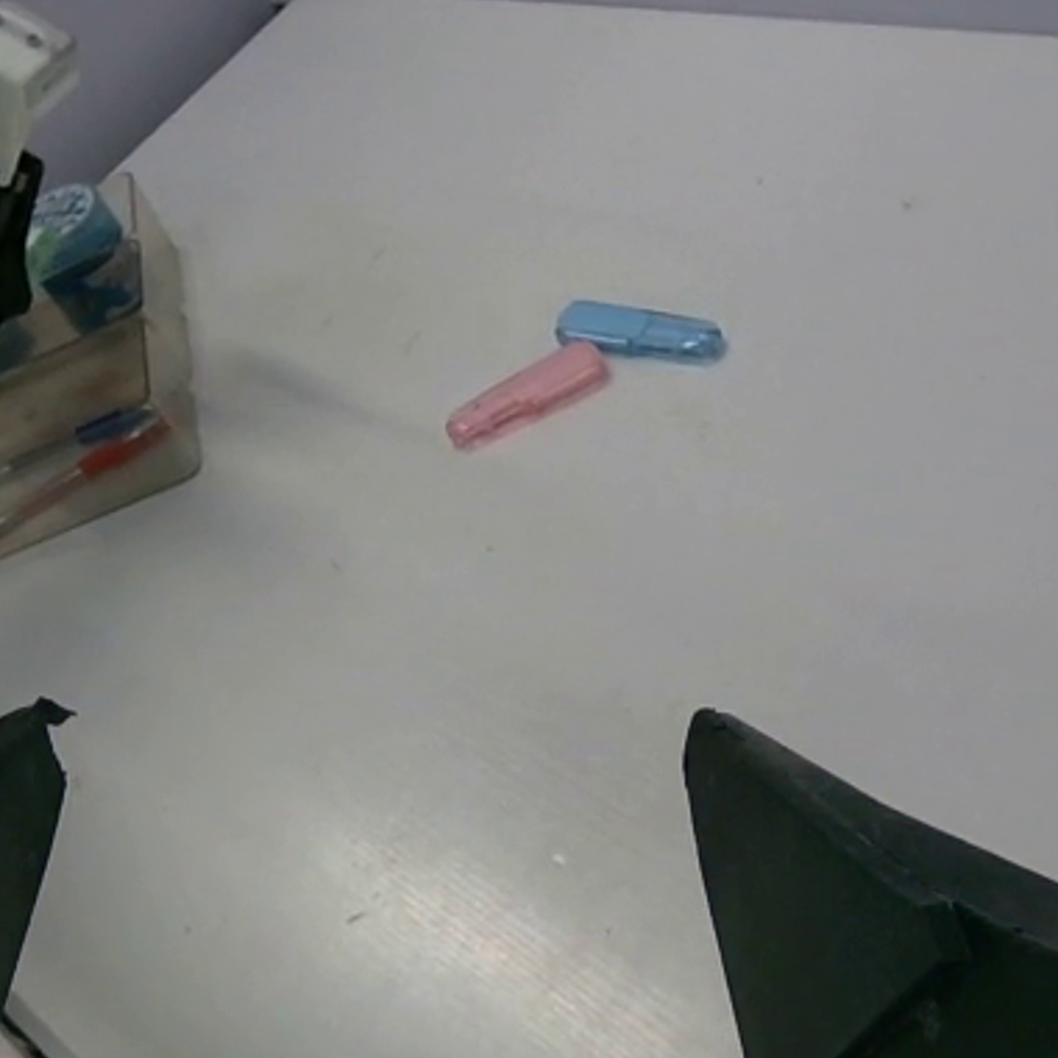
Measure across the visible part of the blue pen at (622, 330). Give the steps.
Physical span ~ 8.5 cm
Edge pixels: (560, 320), (725, 347)
Span in pixels = sqrt((725 - 560)**2 + (347 - 320)**2) = 167 px
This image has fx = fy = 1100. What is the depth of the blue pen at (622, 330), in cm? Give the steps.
Depth = focal length * physical span / span in pixels = 1100 * 8.5 / 167 = 56.0 cm
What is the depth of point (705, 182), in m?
0.604
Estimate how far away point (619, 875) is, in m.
0.405
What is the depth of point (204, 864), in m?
0.466
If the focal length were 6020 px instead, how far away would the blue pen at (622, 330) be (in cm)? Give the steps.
Depth = focal length * physical span / span in pixels = 6020 * 8.5 / 167 = 306.4 cm
